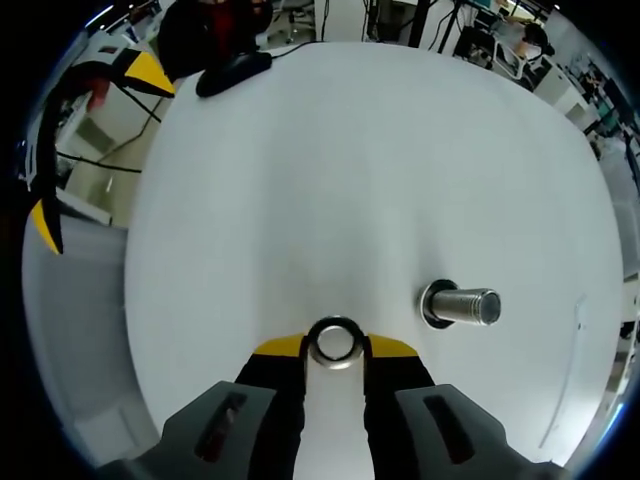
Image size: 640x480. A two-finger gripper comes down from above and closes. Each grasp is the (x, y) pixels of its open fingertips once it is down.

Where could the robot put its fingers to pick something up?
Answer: [[455, 340], [464, 272]]

